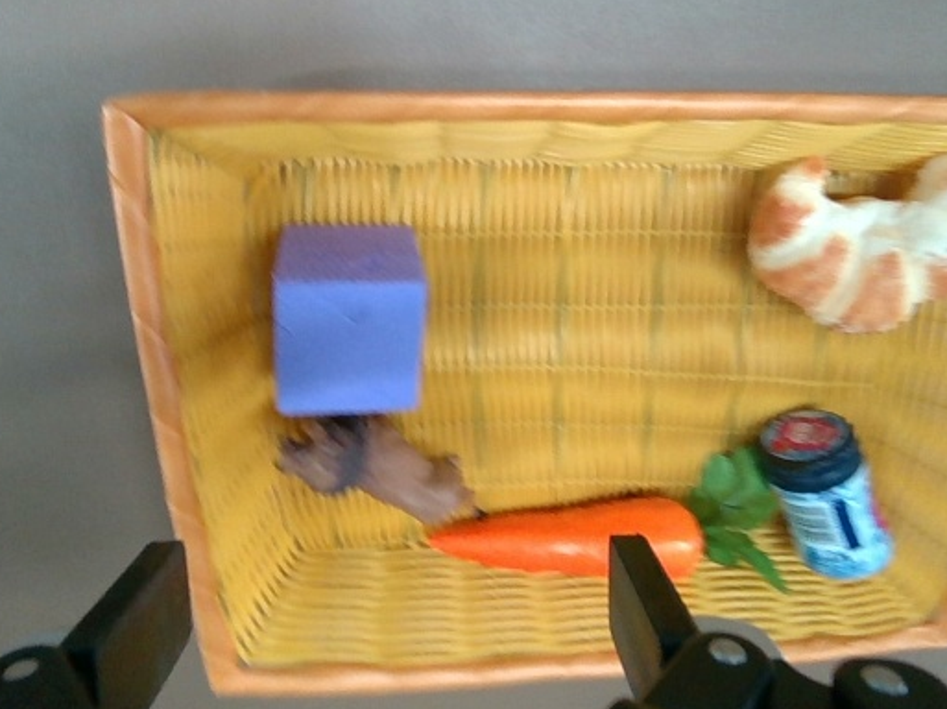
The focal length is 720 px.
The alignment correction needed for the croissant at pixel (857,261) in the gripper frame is 19.4 centimetres right and 5.3 centimetres up.
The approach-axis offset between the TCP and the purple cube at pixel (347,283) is 12.1 centimetres.
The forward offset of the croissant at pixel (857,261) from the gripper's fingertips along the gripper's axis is 15.6 centimetres.
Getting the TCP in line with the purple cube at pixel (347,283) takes 2.7 centimetres left and 4.8 centimetres up.
